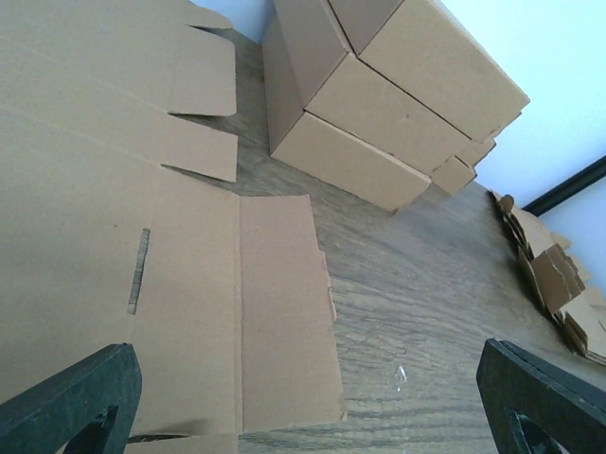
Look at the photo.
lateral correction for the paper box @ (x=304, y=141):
0.003m to the left
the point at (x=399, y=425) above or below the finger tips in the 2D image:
below
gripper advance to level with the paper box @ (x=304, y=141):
0.290m
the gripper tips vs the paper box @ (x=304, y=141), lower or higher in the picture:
lower
